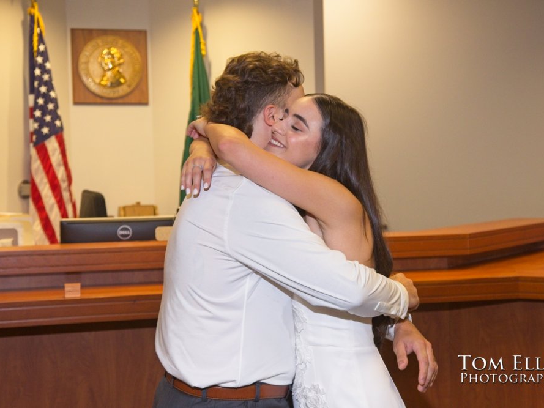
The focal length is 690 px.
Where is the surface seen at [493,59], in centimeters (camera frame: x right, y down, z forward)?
(172, -113, 532)

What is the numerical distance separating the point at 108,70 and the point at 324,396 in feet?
20.2

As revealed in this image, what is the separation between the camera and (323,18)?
5128mm

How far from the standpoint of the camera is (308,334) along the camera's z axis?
1.58 meters

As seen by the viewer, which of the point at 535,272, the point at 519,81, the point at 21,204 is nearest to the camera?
the point at 535,272

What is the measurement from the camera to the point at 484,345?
2839 mm

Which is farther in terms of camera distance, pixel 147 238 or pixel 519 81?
pixel 519 81

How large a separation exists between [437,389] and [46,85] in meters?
4.70

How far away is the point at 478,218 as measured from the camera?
5.39 meters

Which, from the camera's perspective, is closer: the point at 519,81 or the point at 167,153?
the point at 519,81

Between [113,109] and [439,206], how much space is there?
3.62m

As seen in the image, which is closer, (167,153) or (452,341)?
(452,341)

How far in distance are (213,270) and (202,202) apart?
0.15 meters

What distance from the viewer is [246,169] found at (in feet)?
4.74

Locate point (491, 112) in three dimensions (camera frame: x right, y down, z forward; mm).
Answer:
(1717, -717, 5350)

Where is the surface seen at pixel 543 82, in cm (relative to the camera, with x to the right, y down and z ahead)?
(212, -95, 534)

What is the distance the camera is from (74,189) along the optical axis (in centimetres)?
706

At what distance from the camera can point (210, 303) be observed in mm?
1418

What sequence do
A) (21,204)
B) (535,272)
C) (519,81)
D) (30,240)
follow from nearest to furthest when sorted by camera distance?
(535,272)
(30,240)
(519,81)
(21,204)

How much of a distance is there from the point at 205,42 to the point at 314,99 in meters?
5.48

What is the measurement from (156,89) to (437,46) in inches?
124

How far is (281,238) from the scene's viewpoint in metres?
1.33

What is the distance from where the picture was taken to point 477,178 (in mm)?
5362
